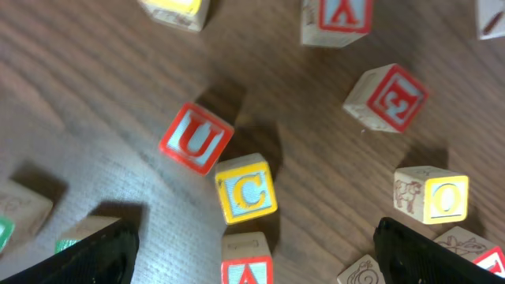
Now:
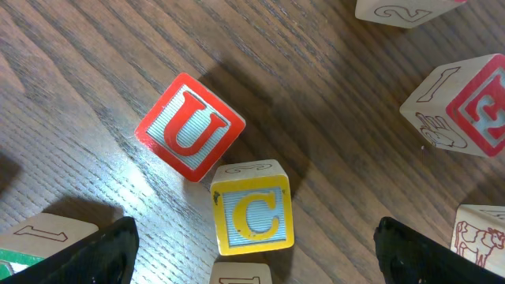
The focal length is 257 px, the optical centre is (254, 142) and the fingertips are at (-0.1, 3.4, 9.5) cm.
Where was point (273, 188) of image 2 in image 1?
[258, 171]
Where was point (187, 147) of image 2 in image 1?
[196, 151]
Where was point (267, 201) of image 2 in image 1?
[255, 181]
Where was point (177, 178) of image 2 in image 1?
[188, 176]
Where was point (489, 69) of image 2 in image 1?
[390, 74]
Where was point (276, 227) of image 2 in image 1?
[263, 198]
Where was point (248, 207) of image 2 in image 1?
[243, 187]
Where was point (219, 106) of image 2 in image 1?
[215, 121]
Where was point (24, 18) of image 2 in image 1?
[60, 72]
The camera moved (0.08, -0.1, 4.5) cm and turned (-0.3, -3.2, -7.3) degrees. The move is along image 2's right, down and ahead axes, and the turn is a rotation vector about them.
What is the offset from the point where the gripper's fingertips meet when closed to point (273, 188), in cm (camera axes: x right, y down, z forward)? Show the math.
Match in image 1: (258, 171)
Lens distortion: small
With the camera's turn undone = (258, 171) rotated by (0.3, 3.2, 7.3) degrees = (269, 171)
Disparity in y = 171 − 188 = -17 px
Pixels from centre = 171 − 142 = 29 px
Depth = (focal length × move down − pixels from centre × move ahead) / disparity = (257 × (-0.1) − 29 × 4.5) / (-17) = (-25.7 − 130.5) / (-17) = -156.2 / (-17) = 9.2 cm
Right of the camera = (x − centre x) × depth / focal length = (273 − 254) × 9.2 / 257 = 0.7 cm
Down from the camera = (y − centre y) × depth / focal length = (188 − 142) × 9.2 / 257 = 1.6 cm
From the fingertips = (right, down, depth) − fingertips = (0.7, 1.6, 9.2) − (-0.1, 3.4, 9.5) = (0.8, -1.8, -0.3) cm
If I closed now, would that point be between the fingertips? maybe
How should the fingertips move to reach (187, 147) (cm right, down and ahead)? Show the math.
Match in image 1: (196, 151)
Lens distortion: small
With the camera's turn undone = (196, 151) rotated by (0.3, 3.2, 7.3) degrees = (210, 143)
Disparity in x = 210 − 187 = 23 px
Pixels from centre = 210 − 254 = -44 px
Depth = (focal length × move right − pixels from centre × move ahead) / disparity = (257 × 0.08 − (-44) × 4.5) / 23 = (20.56 − (-198)) / 23 = 218.56 / 23 = 9.5 cm
Right of the camera = (x − centre x) × depth / focal length = (187 − 254) × 9.5 / 257 = -2.5 cm
Down from the camera = (y − centre y) × depth / focal length = (147 − 142) × 9.5 / 257 = 0.2 cm
From the fingertips = (right, down, depth) − fingertips = (-2.5, 0.2, 9.5) − (-0.1, 3.4, 9.5) = (-2.4, -3.2, 0.0) cm
If I closed now, would that point be between the fingertips? no
